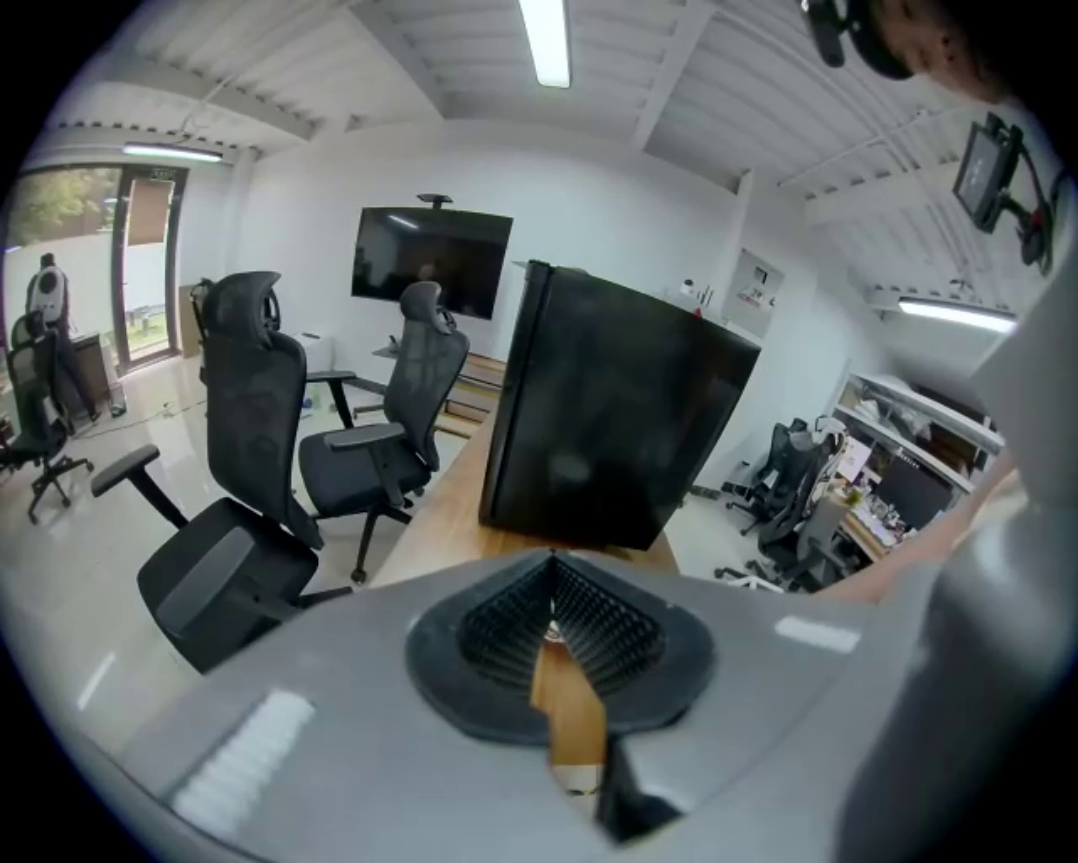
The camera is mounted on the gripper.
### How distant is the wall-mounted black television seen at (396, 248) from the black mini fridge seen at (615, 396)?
approximately 196.9 centimetres

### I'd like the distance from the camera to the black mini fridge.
approximately 36.9 centimetres

